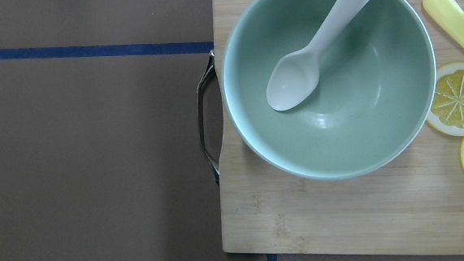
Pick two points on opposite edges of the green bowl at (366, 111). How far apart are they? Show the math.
Real size: about 13.5 cm
Edge pixels: (230, 37), (427, 114)
Apparent size = sqrt((427 - 230)^2 + (114 - 37)^2) = 212 px
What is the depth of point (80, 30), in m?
0.35
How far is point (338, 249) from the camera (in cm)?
31.6
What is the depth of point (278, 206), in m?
0.32
